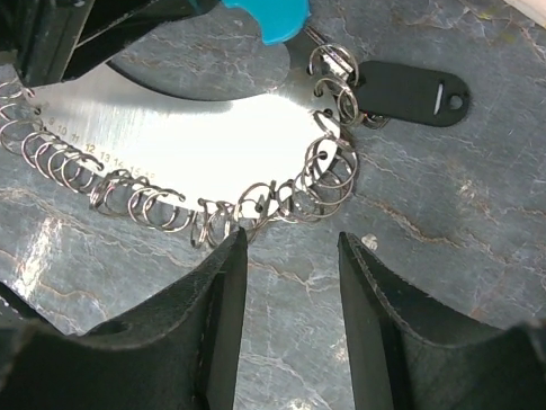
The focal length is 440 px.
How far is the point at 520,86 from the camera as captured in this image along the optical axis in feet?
0.526

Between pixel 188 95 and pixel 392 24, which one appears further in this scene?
pixel 188 95

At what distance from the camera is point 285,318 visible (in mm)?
211

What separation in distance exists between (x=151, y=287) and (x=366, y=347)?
163 millimetres

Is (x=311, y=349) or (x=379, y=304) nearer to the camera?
(x=379, y=304)

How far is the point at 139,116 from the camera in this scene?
0.708 feet

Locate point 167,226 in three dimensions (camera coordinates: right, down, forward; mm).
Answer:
(-52, 11, 222)

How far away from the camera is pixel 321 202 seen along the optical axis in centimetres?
19.5

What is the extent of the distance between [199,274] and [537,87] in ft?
0.466

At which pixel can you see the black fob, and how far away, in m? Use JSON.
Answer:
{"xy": [412, 95], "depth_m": 0.172}

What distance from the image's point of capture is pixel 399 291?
94 millimetres

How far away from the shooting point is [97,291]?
0.802 ft

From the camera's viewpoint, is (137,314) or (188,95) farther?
(188,95)

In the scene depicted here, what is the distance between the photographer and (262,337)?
21.7cm

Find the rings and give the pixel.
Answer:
[166, 206]

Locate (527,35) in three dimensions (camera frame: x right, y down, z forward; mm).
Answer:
(96, -64, 156)

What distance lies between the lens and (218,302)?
3.78 inches

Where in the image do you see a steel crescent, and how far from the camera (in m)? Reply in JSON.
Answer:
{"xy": [188, 142], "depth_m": 0.210}

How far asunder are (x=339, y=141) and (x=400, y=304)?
4.35 inches

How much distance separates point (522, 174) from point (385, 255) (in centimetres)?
6.4
